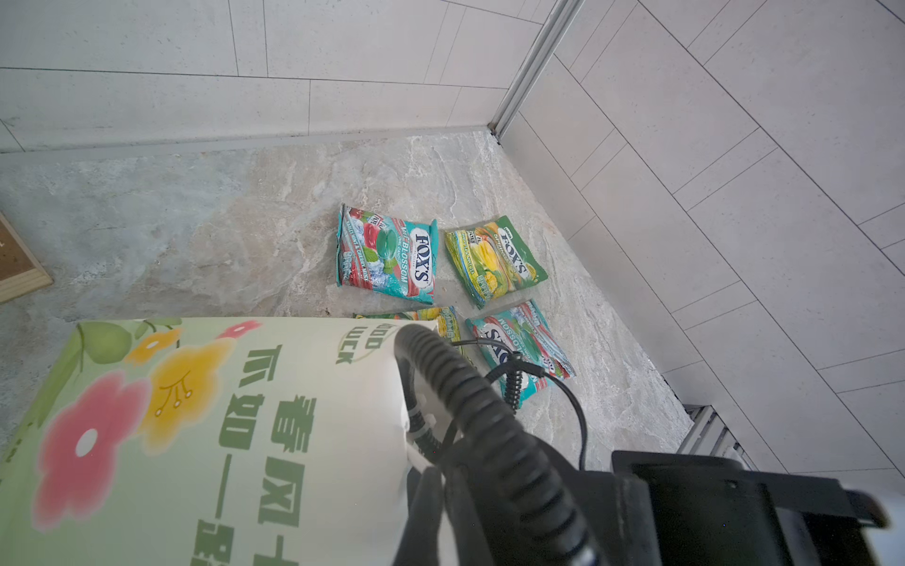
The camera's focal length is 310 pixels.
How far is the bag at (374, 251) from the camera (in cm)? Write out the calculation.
Real span ≈ 14.8 cm
Opposite edges: (337, 245), (435, 262)
Apparent span = sqrt((435 - 337)^2 + (262 - 245)^2) = 99 px
Distance from the camera = focal length * real span / apparent span = 310 * 14.8 / 99 = 46.3 cm
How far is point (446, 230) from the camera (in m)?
0.551
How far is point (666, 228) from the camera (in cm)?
60.8
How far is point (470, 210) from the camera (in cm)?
60.2
